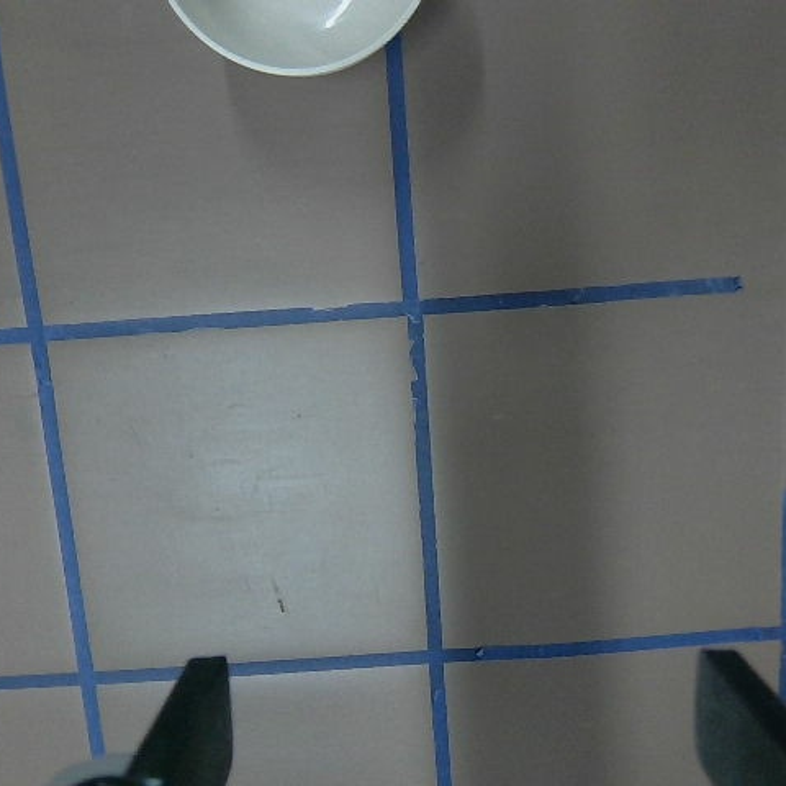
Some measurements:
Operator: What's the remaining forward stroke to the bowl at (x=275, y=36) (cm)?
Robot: 31.1 cm
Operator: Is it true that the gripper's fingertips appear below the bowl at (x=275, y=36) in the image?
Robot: yes
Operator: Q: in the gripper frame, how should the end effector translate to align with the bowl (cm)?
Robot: left 8.7 cm / up 23.4 cm
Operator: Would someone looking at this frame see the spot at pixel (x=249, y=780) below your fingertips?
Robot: yes
